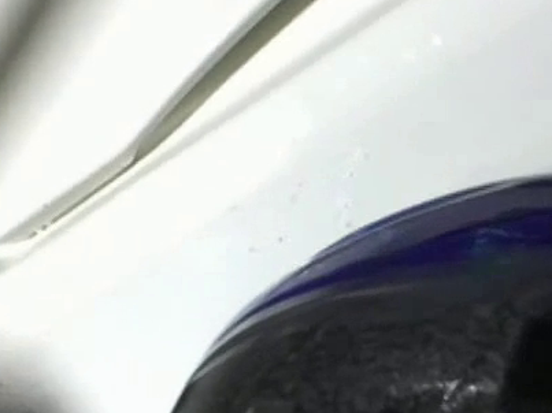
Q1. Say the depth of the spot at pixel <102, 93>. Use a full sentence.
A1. The range from the camera to the spot at pixel <102, 93> is 0.403 meters.

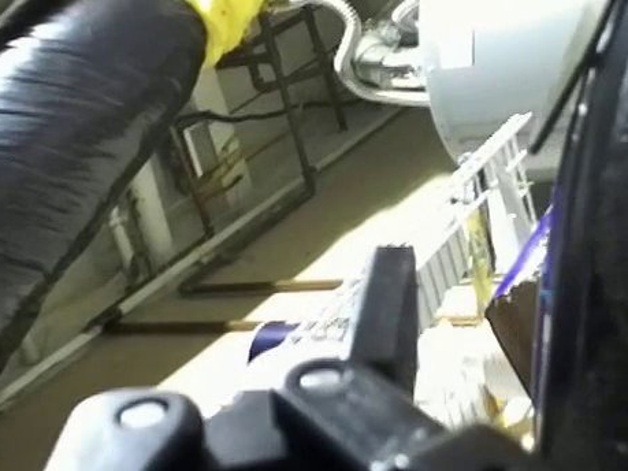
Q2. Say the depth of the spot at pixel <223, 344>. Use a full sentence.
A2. The range from the camera to the spot at pixel <223, 344> is 1.997 meters.

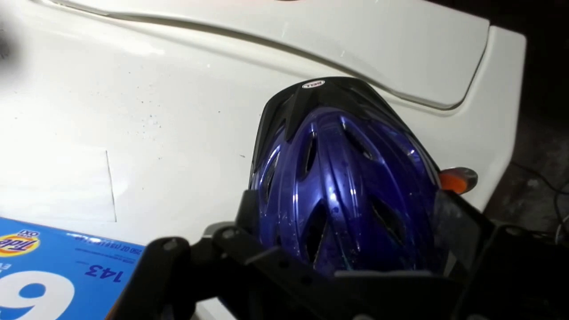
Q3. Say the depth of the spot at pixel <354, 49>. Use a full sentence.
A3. The range from the camera to the spot at pixel <354, 49> is 0.390 meters.

